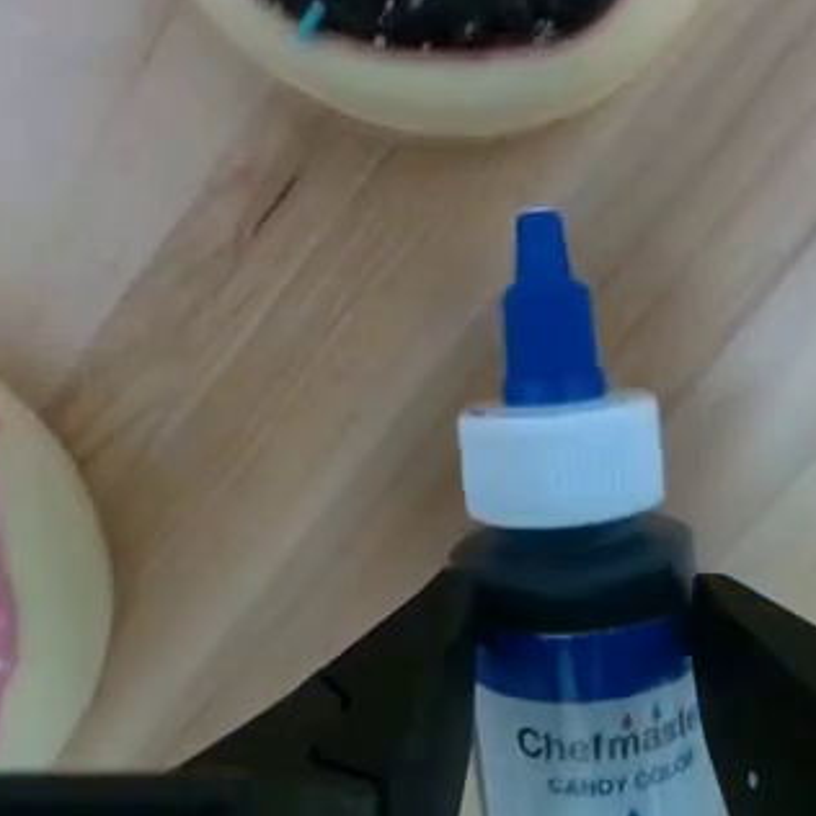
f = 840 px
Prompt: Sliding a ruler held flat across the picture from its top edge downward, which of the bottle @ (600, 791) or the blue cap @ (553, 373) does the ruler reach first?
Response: the blue cap

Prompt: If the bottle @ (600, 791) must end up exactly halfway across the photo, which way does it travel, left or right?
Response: left

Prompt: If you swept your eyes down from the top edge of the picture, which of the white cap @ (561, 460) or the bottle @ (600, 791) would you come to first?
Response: the white cap

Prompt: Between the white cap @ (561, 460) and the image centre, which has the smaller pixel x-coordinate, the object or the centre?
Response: the centre

